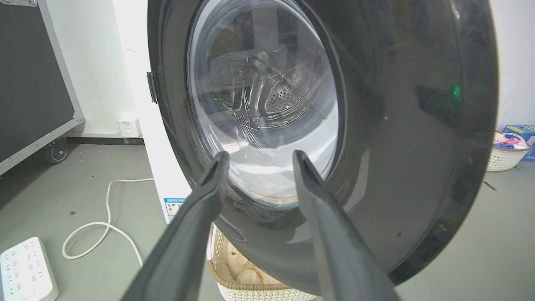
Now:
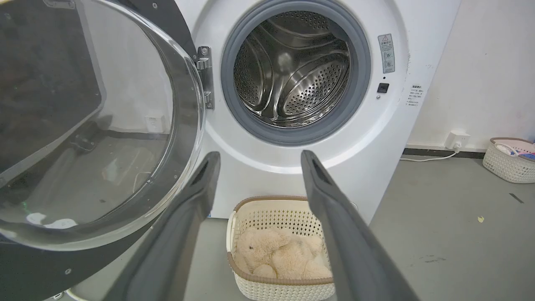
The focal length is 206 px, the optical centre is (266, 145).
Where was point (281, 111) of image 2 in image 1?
[262, 110]
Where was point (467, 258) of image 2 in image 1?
[448, 248]
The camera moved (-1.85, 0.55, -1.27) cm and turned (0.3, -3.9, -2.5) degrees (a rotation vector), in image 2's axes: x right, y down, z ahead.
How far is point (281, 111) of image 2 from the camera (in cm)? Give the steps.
In image 1: (262, 110)
Lens distortion: small
Without the rotation = (262, 110) rotated by (-0.3, 3.9, 2.5) degrees = (278, 111)
Disparity in x = 278 − 281 = -3 px, too small to triangulate
Depth ≈ 88.2 cm
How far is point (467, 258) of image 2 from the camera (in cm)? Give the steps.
In image 1: (448, 248)
Lens distortion: too large to triangulate
Depth ≈ 61.6 cm
